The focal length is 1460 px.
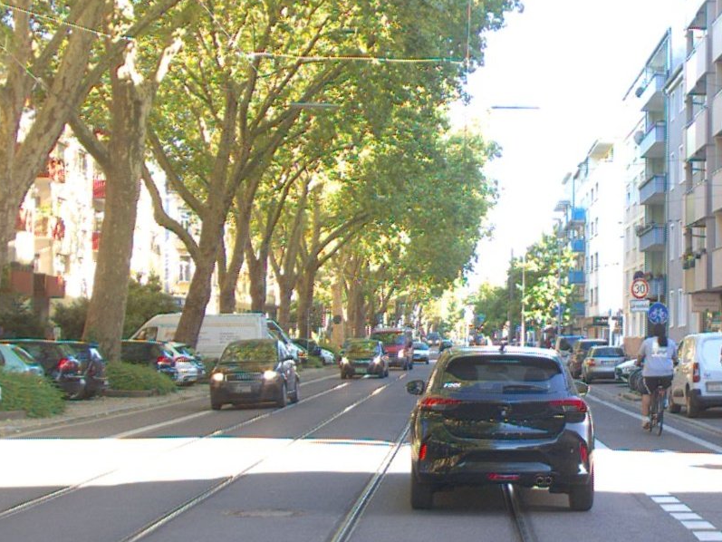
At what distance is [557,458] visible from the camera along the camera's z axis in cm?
1256

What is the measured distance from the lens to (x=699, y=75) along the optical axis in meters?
59.1

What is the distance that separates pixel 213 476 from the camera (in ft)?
54.7

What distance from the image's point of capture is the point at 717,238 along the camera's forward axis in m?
55.5

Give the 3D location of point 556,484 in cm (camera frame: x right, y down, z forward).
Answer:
(171, 178, 1267)

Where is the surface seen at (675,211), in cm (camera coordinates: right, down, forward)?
(1621, -296, 7454)

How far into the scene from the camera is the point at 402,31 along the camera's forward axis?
35.4 meters

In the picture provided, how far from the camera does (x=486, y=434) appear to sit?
498 inches

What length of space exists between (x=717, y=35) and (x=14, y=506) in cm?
4572

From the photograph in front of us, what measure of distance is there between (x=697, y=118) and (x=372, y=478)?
4600cm

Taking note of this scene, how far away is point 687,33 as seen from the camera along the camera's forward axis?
63.4m

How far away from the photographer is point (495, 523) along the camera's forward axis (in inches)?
481

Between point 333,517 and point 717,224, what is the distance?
45.2m

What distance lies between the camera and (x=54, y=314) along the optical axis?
77164 millimetres

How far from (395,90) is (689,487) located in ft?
119

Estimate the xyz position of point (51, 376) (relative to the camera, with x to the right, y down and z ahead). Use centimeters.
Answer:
(-638, 211, 3125)
